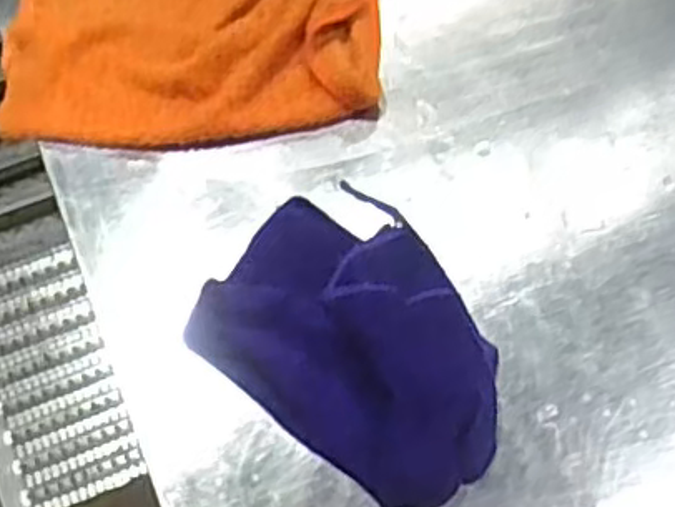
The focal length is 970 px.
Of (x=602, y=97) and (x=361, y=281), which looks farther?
(x=602, y=97)

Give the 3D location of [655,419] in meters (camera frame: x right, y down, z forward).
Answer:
(0.188, 0.098, 0.565)

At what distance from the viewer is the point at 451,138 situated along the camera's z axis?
64.4cm

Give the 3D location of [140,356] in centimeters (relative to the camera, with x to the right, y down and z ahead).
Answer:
(-11.8, 6.2, 58.5)

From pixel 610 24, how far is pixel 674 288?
199 millimetres

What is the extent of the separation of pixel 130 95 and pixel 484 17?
244 millimetres

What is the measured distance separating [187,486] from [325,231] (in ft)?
0.587

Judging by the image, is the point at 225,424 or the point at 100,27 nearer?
the point at 225,424

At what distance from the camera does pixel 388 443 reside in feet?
1.768

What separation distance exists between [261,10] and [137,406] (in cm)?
27.9

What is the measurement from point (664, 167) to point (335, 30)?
0.234 meters

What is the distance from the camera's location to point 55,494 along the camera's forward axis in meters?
1.326

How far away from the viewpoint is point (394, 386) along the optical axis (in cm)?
54.0

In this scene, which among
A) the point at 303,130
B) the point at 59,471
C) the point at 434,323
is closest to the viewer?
the point at 434,323

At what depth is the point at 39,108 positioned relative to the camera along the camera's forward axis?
0.654 metres

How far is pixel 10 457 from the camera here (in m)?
1.341

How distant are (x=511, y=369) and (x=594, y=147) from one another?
164 millimetres

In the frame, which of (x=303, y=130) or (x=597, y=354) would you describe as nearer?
(x=597, y=354)

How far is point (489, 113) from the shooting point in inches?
25.65

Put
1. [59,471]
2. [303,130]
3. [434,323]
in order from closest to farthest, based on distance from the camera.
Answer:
[434,323] < [303,130] < [59,471]

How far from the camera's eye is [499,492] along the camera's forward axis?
21.75 inches

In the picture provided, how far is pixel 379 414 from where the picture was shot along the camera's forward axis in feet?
1.780

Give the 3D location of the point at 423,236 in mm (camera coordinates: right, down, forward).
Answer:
(54, -10, 618)
